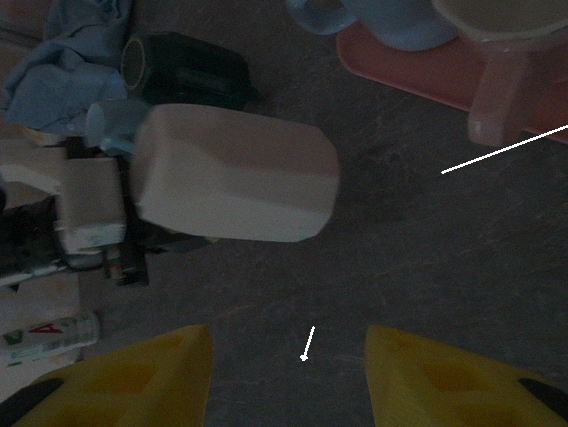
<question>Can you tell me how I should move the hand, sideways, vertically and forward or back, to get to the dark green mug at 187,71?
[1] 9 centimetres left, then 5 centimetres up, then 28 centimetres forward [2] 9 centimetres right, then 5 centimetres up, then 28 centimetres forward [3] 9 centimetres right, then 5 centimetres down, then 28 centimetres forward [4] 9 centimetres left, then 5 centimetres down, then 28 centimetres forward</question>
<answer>[1] 9 centimetres left, then 5 centimetres up, then 28 centimetres forward</answer>
